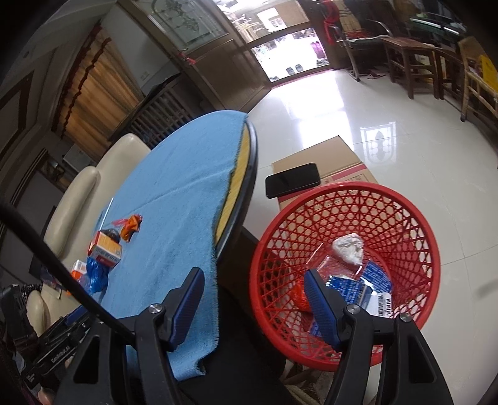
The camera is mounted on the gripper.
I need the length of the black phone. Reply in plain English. I'd guess 143 millimeters.
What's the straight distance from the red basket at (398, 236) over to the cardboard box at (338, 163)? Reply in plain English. The distance is about 274 millimeters.
